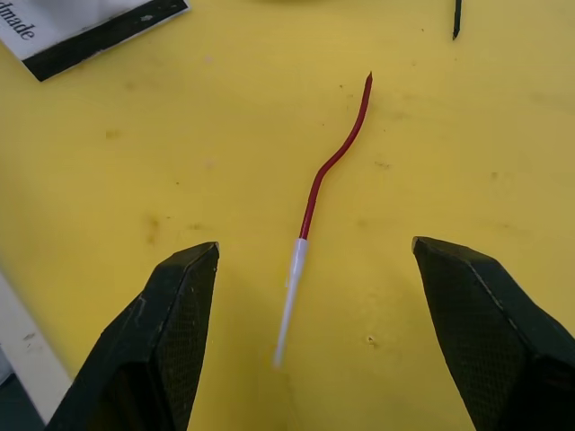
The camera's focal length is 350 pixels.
Distance of the flat white matchbox at x=85, y=28 from the lens?
(1) 10.7 cm
(2) 17.0 cm
(3) 27.1 cm
(2)
What's the camera's distance to the spot at pixel x=310, y=199?
(1) 92.2 cm
(2) 49.6 cm
(3) 14.3 cm
(4) 26.7 cm
(3)
At what distance from the camera does the spot at pixel x=367, y=321 appear?
(1) 17.7 cm
(2) 25.0 cm
(3) 8.9 cm
(4) 12.5 cm
(4)
